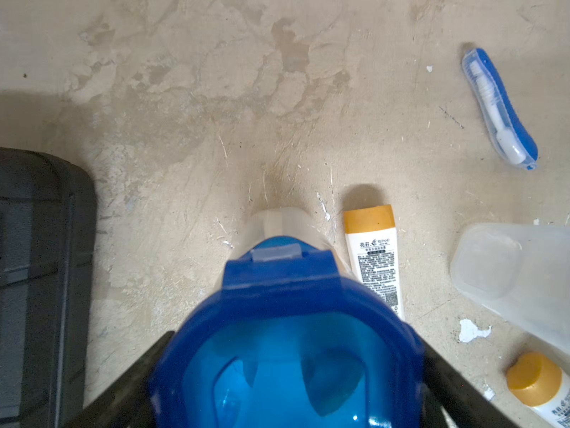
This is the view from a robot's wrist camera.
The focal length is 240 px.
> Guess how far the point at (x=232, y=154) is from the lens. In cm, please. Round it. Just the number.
22
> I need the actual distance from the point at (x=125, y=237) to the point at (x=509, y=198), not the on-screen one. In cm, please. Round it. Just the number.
36
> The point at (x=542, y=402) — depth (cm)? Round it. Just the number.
20
